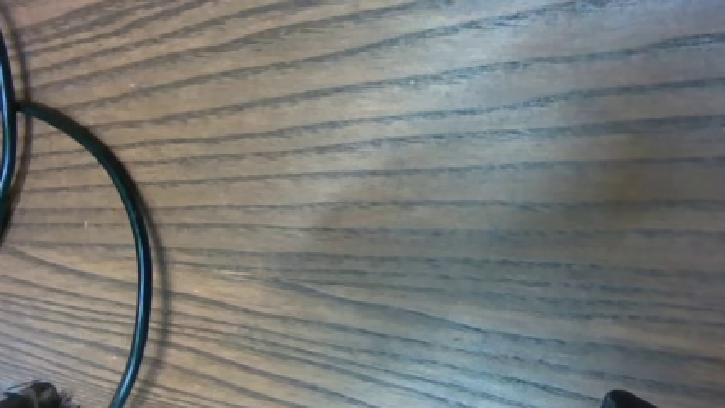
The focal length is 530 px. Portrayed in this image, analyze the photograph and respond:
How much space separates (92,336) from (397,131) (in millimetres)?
157

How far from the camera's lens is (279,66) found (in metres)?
0.161

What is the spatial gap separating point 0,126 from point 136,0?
0.088 meters

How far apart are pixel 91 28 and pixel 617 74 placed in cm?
16.7

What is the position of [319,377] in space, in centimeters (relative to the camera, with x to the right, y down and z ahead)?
(-1.5, 5.9, 18.0)

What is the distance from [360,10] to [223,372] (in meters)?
0.135

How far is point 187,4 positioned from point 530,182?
0.118m

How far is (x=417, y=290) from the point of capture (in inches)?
6.33

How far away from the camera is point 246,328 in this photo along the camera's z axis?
0.610 ft

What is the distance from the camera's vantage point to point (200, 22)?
16.8 centimetres

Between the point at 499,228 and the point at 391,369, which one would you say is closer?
the point at 499,228

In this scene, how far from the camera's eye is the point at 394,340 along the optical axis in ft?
0.547

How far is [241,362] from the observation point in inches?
7.48

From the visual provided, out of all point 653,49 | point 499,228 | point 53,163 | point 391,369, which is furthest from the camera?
point 53,163

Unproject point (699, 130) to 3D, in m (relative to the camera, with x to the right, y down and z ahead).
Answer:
(0.079, -0.017, 0.128)

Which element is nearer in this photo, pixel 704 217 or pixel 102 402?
pixel 704 217

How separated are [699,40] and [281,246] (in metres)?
0.126

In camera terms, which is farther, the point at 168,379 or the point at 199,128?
the point at 168,379

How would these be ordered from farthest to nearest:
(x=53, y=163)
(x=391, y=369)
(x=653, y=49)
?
(x=53, y=163) > (x=391, y=369) > (x=653, y=49)

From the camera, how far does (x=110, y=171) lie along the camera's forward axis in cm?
18.9

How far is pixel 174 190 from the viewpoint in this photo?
0.185m

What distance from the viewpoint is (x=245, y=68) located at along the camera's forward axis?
165 mm

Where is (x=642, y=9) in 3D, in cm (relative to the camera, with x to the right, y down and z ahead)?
(6.5, -4.5, 12.7)
